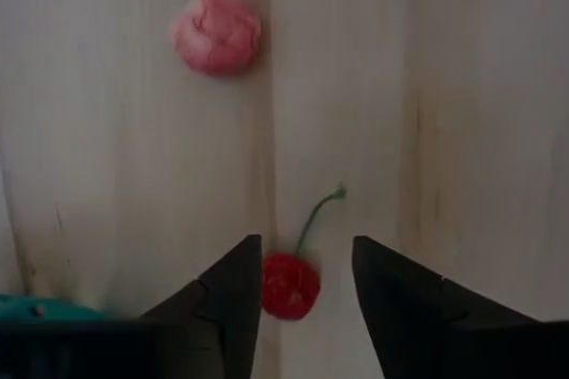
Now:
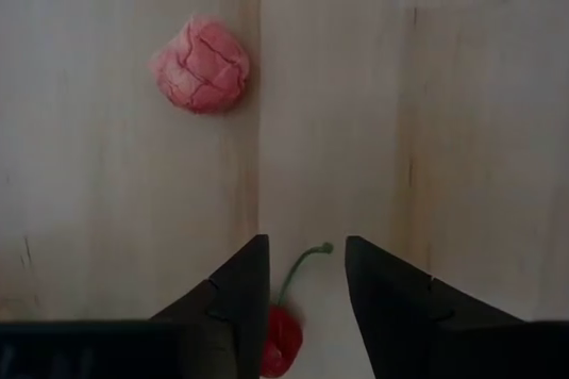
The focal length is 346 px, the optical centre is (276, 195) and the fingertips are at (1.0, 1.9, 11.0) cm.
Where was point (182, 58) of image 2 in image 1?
[197, 20]
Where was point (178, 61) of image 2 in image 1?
[194, 24]
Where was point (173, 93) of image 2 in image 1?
[190, 56]
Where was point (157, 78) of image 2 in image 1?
[175, 42]
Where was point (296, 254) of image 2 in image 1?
[314, 203]
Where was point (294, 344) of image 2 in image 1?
[312, 291]
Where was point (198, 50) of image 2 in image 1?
[212, 12]
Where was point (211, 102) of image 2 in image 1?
[225, 62]
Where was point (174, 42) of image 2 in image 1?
[191, 6]
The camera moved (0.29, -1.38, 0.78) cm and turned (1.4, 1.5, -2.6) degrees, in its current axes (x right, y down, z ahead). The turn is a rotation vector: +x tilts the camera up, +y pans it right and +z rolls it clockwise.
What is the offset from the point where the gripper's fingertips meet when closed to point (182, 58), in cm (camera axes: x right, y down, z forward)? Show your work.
Same point in image 1: (197, 20)
Lens distortion: small
Without the rotation = (197, 20) rotated by (-1.4, -1.5, 2.6) degrees = (196, 26)
Parallax in y = 26 - 58 = -32 px
Pixels from centre = 26 - 195 = -169 px
Depth = (focal length · move down - pixels from centre · move ahead) / parallax = (346 · (-1.38) - (-169) · 0.78) / (-32) = (-477.48 - (-131.82)) / (-32) = -345.66 / (-32) = 10.8 cm
Right of the camera = (x - centre x) · depth / focal length = (182 - 276) · 10.8 / 346 = -2.9 cm
Down from the camera = (y - centre y) · depth / focal length = (58 - 195) · 10.8 / 346 = -4.3 cm
Offset = (right, down, depth) - fingertips = (-2.9, -4.3, 10.8) - (1.0, 1.9, 11.0) = (-3.9, -6.2, -0.2) cm
Is that point where the fingertips would close? no
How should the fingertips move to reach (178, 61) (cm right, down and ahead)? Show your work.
Same point in image 1: (194, 24)
Lens distortion: small
Without the rotation = (194, 24) rotated by (-1.4, -1.5, 2.6) degrees = (193, 30)
Parallax in y = 30 - 61 = -31 px
Pixels from centre = 30 - 195 = -165 px
Depth = (focal length · move down - pixels from centre · move ahead) / parallax = (346 · (-1.38) - (-165) · 0.78) / (-31) = (-477.48 - (-128.7)) / (-31) = -348.78 / (-31) = 11.3 cm
Right of the camera = (x - centre x) · depth / focal length = (178 - 276) · 11.3 / 346 = -3.2 cm
Down from the camera = (y - centre y) · depth / focal length = (61 - 195) · 11.3 / 346 = -4.4 cm
Offset = (right, down, depth) - fingertips = (-3.2, -4.4, 11.3) - (1.0, 1.9, 11.0) = (-4.2, -6.3, 0.3) cm
Is that point where the fingertips would close? no
